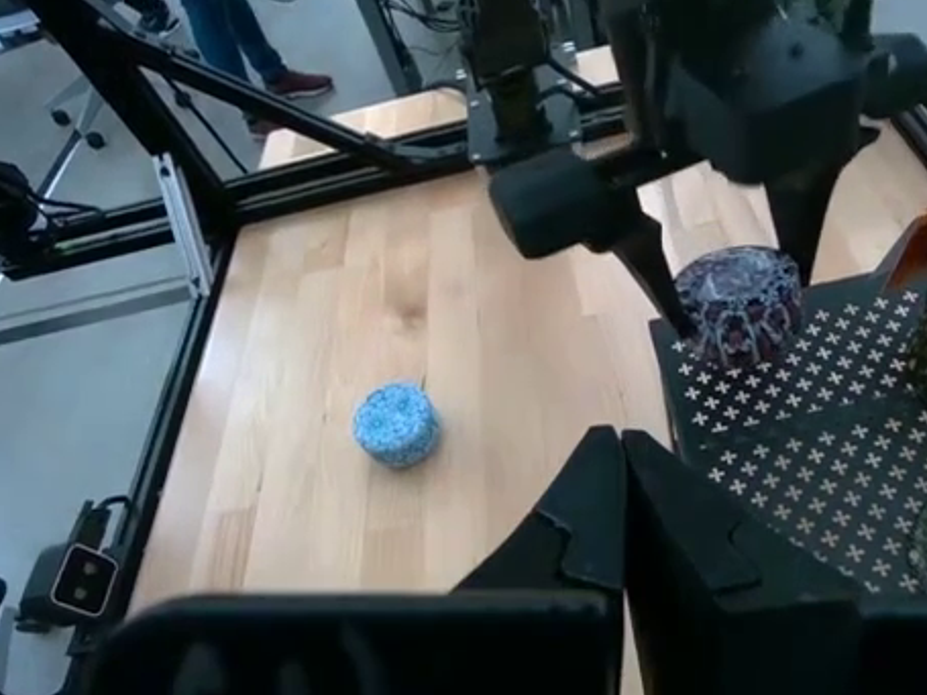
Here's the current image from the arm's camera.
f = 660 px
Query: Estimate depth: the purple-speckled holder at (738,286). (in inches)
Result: approximately 12.0 in
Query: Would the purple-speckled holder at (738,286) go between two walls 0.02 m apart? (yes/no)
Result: no
